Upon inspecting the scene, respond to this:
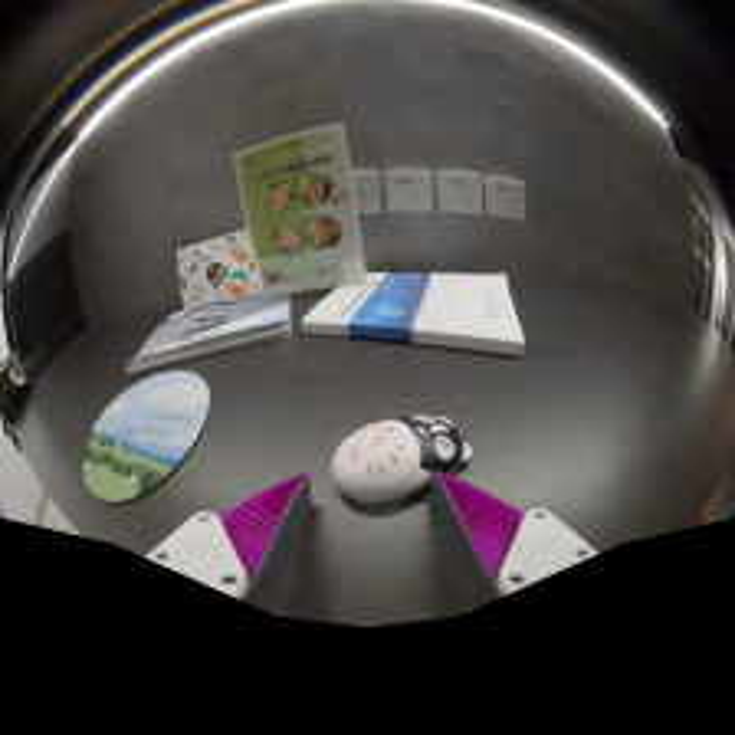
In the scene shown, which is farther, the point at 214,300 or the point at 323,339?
the point at 214,300

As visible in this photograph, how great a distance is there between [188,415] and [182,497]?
0.109m

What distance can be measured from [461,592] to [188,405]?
319mm

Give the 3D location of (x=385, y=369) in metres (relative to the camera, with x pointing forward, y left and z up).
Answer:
(0.322, -0.020, -0.003)

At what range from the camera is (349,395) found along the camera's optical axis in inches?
11.38

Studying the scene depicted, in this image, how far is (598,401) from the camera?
0.778 ft

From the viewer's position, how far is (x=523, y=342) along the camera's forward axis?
314 millimetres

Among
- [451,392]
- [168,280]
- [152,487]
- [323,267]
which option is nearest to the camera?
[152,487]

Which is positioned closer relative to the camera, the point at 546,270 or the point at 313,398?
the point at 313,398

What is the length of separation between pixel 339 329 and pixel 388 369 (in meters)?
0.102

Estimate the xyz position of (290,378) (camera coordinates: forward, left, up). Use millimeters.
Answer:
(320, 89, -14)

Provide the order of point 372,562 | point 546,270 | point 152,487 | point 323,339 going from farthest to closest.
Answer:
point 546,270
point 323,339
point 152,487
point 372,562

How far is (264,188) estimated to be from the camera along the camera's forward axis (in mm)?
423

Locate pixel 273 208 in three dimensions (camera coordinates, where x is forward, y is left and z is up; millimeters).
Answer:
(446, 172, 288)

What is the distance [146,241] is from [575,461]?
946mm

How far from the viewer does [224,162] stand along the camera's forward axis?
0.443m

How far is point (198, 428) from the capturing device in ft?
0.825

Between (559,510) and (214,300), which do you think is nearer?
(559,510)

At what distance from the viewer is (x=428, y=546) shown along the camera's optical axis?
0.153 metres

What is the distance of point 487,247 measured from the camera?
531 millimetres

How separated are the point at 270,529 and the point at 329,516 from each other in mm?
87

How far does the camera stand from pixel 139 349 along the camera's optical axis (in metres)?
0.440

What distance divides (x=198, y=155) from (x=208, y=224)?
0.618 ft
